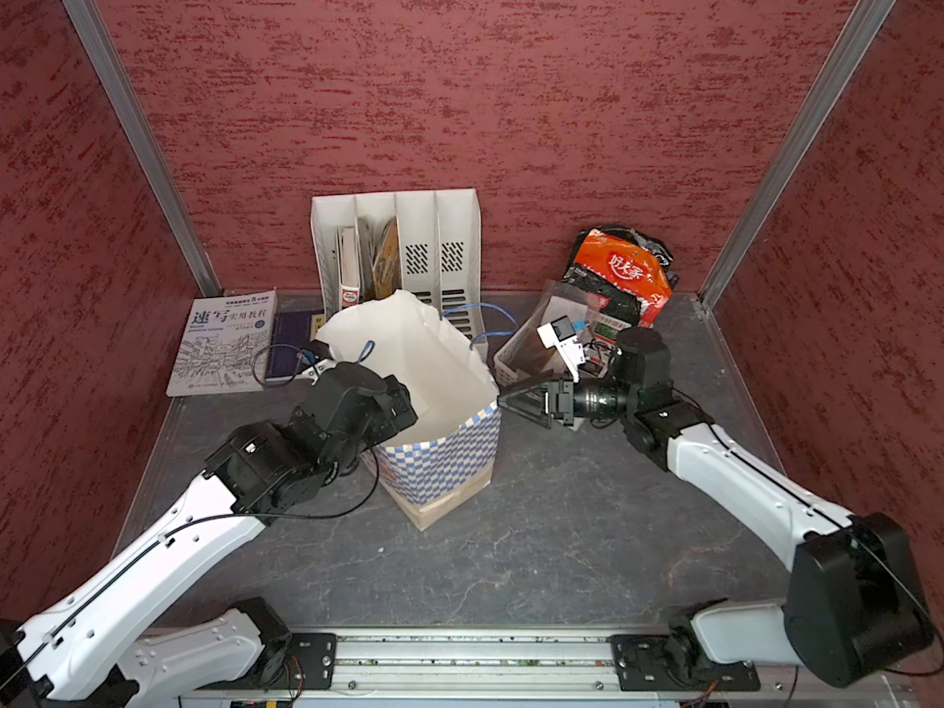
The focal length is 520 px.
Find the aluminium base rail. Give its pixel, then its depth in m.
(364, 663), 0.766 m
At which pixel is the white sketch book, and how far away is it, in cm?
(225, 342), 111.7 cm
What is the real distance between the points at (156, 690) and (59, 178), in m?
0.70
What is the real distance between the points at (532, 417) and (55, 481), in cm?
69.6
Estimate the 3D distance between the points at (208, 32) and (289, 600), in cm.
90.7
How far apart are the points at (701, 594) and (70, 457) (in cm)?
99.9
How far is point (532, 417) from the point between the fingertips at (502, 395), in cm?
7.8
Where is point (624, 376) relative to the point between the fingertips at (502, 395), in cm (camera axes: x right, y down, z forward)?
14.8, -3.3, -8.0
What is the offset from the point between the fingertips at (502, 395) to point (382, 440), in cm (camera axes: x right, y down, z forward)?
-16.0, 4.0, -13.0
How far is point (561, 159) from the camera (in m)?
1.00
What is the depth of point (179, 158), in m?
1.00
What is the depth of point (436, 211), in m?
1.06
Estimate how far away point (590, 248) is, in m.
1.03
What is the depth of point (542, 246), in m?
1.17
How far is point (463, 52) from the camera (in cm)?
84.4
